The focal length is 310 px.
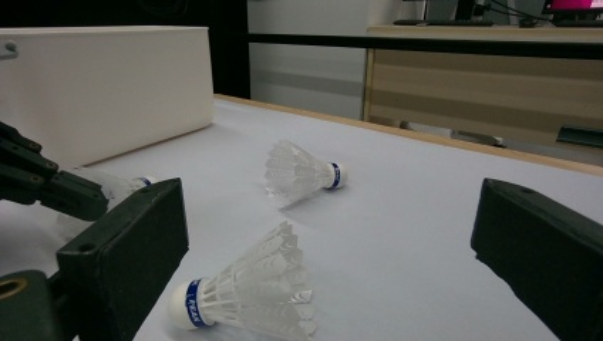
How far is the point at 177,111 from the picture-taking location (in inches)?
17.15

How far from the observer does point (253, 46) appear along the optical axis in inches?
70.05

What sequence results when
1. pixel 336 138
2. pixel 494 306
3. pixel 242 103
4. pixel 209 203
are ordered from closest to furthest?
pixel 494 306 → pixel 209 203 → pixel 336 138 → pixel 242 103

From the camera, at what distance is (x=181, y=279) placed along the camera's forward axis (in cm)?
20.7

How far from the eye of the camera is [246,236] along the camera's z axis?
249mm

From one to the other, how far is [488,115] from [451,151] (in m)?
1.08

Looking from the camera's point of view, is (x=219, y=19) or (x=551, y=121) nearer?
(x=551, y=121)

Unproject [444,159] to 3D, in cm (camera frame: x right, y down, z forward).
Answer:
(17.7, -1.3, 38.0)

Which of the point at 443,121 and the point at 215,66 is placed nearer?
the point at 443,121

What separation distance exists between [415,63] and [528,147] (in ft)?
1.98

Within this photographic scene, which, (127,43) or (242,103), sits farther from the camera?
(242,103)

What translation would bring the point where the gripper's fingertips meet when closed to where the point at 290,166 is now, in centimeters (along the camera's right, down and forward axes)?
(-1.8, -0.9, 17.0)

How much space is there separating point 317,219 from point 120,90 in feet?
0.93

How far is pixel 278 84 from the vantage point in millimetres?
1783

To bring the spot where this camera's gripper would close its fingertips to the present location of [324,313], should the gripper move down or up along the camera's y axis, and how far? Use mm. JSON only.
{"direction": "down", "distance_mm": 78}

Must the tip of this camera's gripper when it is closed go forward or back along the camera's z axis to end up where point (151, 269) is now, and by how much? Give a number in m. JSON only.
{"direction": "back", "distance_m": 0.035}

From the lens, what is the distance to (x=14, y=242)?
0.24 m

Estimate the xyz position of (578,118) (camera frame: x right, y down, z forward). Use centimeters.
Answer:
(102.3, -19.0, 113.2)

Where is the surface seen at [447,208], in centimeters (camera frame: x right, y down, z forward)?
(13.5, 3.5, 28.3)

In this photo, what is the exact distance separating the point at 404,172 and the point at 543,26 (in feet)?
4.76

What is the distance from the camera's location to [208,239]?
245 millimetres

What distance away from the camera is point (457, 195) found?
0.996ft

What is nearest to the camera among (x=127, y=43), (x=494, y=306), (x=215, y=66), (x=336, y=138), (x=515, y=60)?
(x=494, y=306)

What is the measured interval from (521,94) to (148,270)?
1.48 metres

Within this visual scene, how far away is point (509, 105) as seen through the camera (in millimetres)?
1236

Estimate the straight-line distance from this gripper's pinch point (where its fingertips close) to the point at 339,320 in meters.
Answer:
0.10

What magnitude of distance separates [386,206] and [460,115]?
1261 millimetres
